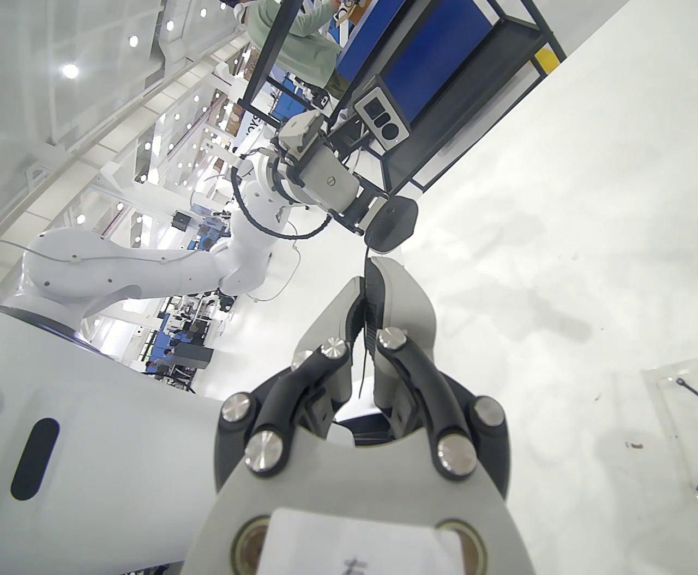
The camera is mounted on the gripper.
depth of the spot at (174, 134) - 202in.
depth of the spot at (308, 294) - 107in.
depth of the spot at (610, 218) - 11in.
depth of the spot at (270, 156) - 11in.
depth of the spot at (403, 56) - 46in.
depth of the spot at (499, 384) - 12in.
